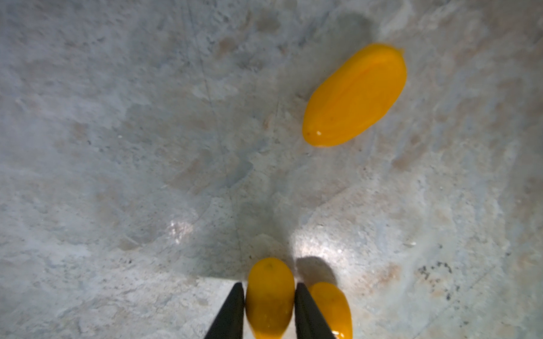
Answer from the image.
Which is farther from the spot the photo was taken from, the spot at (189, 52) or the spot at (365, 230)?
the spot at (365, 230)
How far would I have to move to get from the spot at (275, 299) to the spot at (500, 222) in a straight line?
12.3 cm
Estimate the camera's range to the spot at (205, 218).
9.2 cm
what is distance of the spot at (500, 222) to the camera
10.6 cm
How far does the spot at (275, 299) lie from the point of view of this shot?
8.2 cm
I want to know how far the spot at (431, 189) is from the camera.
9.8 cm
